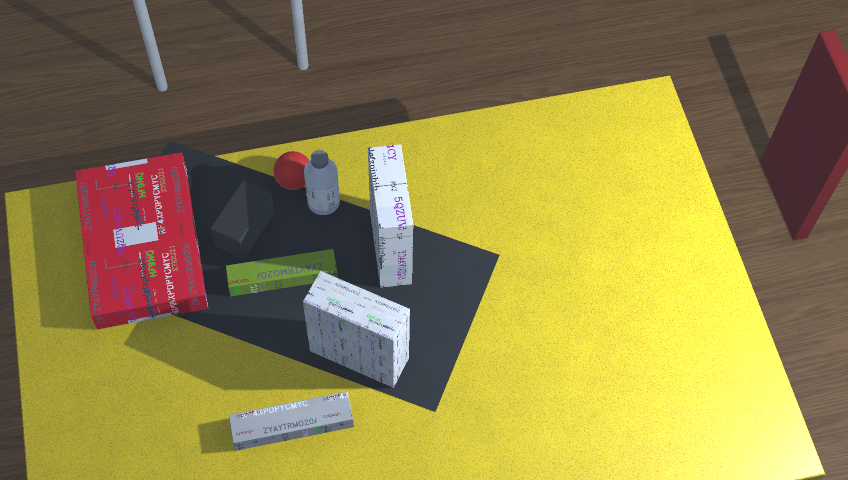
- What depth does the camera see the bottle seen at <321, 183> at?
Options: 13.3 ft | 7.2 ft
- 7.2 ft
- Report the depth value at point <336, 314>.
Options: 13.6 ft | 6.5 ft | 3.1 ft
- 6.5 ft
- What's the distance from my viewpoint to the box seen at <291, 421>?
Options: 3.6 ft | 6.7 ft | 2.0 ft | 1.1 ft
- 6.7 ft
